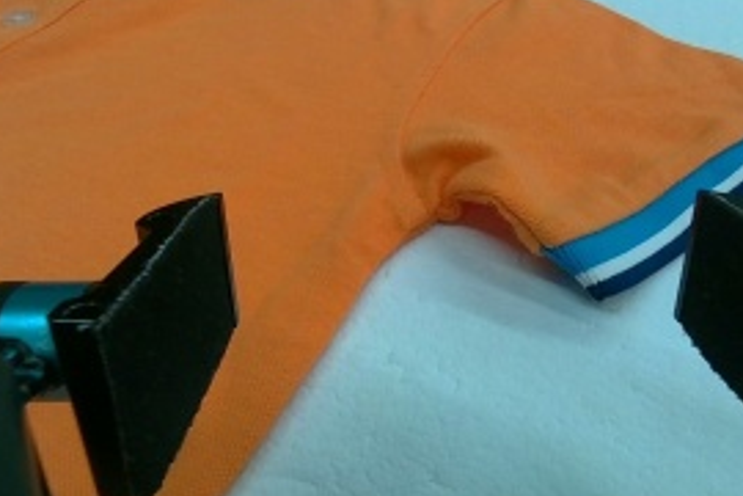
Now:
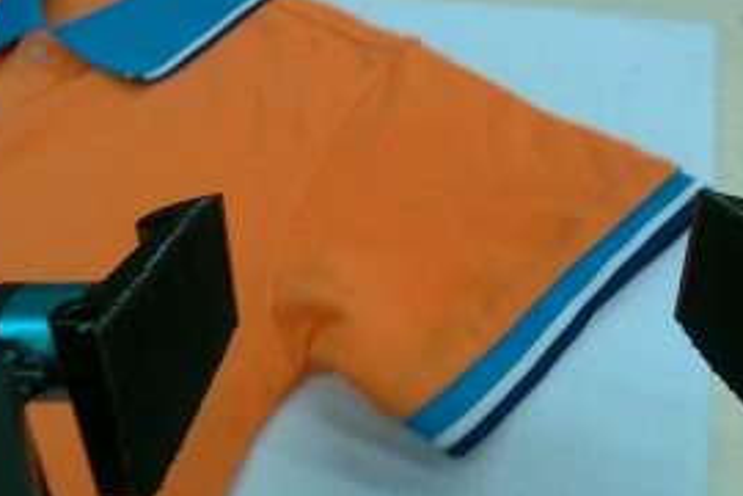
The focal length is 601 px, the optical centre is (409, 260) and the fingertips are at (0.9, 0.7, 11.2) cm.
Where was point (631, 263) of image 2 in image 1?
out of view
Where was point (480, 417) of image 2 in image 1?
[624, 267]
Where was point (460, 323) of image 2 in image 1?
[602, 188]
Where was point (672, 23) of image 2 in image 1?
out of view
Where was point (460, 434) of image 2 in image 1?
[610, 273]
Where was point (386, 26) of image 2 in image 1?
out of view
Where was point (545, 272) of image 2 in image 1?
[686, 158]
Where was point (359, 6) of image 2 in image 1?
out of view
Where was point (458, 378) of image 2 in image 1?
[606, 227]
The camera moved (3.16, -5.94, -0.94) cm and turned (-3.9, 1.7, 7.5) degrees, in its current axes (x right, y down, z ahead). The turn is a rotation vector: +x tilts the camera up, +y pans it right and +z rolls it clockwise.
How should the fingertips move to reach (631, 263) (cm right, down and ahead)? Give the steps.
In image 1: out of view, so can't triangulate
Depth ~ 19.7 cm
Right of the camera = (x - centre x) * depth / focal length = (631 - 409) * 19.7 / 601 = 7.3 cm
Down from the camera = (y - centre y) * depth / focal length = (263 - 260) * 19.7 / 601 = 0.1 cm
Offset = (right, down, depth) - fingertips = (7.3, 0.1, 19.7) - (0.9, 0.7, 11.2) = (6.4, -0.6, 8.5) cm
Between the fingers? no
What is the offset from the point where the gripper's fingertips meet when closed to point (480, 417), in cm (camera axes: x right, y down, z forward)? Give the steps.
In image 1: (624, 267)
Lens distortion: small
Without the rotation = (624, 267) rotated by (3.9, -1.7, -7.5) degrees = (601, 200)
Shift in y = 200 - 417 = -217 px
Pixels from centre = 200 - 260 = -60 px
Depth = (focal length * move down - pixels from centre * move ahead) / shift = (601 * (-5.94) - (-60) * (-0.94)) / (-217) = (-3569.94 - 56.4) / (-217) = -3626.34 / (-217) = 16.7 cm
Right of the camera = (x - centre x) * depth / focal length = (480 - 409) * 16.7 / 601 = 2.0 cm
Down from the camera = (y - centre y) * depth / focal length = (417 - 260) * 16.7 / 601 = 4.4 cm
Offset = (right, down, depth) - fingertips = (2.0, 4.4, 16.7) - (0.9, 0.7, 11.2) = (1.1, 3.7, 5.5) cm
Between the fingers? no
